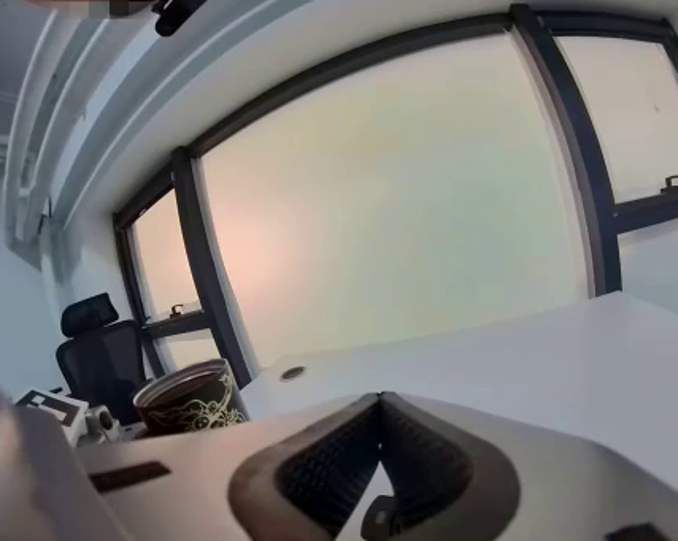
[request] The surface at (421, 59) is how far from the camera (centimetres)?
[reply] 76.3 cm
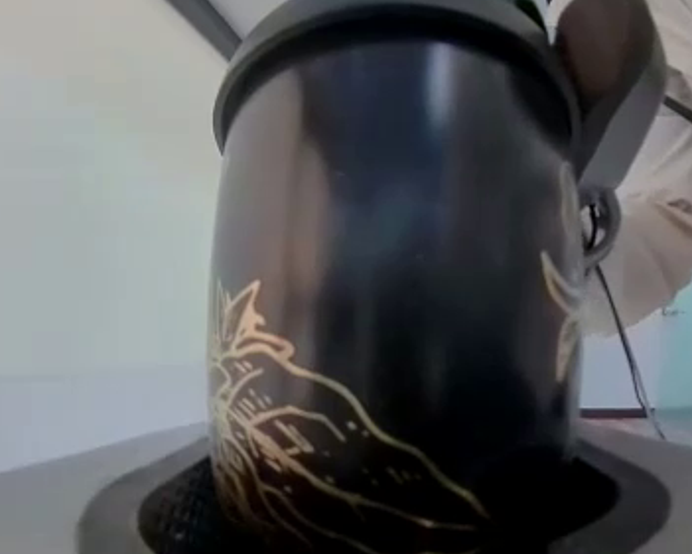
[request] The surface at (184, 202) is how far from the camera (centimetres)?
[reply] 92.0 cm
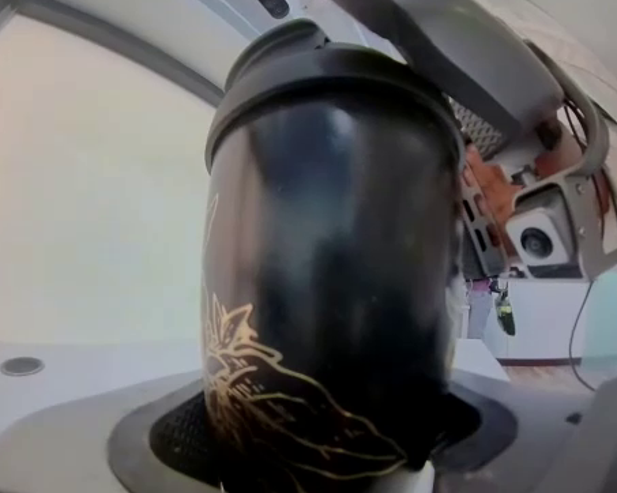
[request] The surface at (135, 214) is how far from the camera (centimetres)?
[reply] 62.8 cm
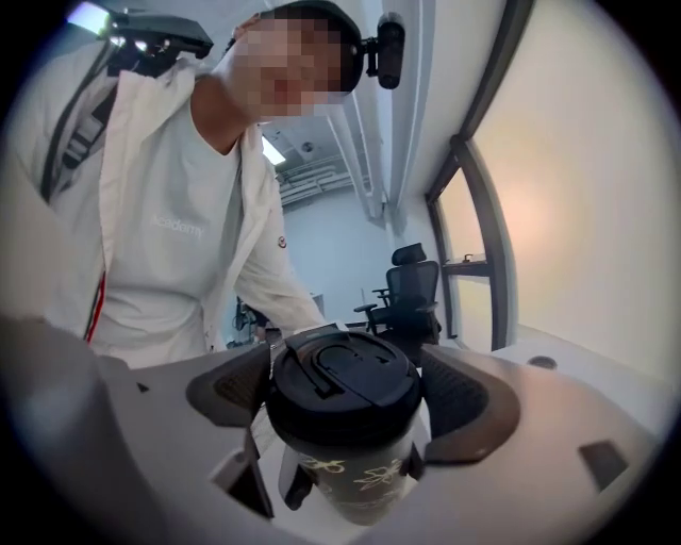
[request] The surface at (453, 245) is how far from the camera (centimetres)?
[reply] 143.6 cm
